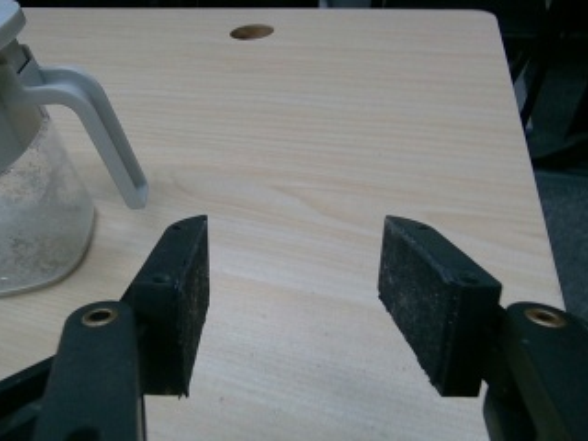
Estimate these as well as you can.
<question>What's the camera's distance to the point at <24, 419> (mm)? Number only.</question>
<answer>56</answer>
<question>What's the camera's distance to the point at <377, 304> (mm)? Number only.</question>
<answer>182</answer>
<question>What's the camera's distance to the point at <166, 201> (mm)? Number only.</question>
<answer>238</answer>
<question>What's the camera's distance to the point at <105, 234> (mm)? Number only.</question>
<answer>219</answer>
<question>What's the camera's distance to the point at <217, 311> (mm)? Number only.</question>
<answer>181</answer>
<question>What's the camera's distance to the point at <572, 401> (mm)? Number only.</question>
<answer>54</answer>
